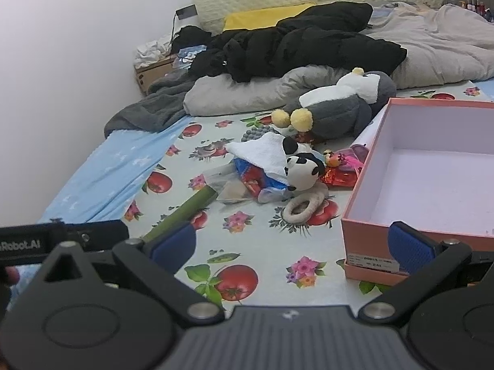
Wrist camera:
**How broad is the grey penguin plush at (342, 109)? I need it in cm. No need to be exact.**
Close to 13 cm.

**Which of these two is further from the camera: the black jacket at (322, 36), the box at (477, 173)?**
The black jacket.

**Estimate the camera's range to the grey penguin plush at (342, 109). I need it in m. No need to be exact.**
Roughly 0.64 m.

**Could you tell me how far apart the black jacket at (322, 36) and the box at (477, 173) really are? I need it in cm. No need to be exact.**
Roughly 58 cm.

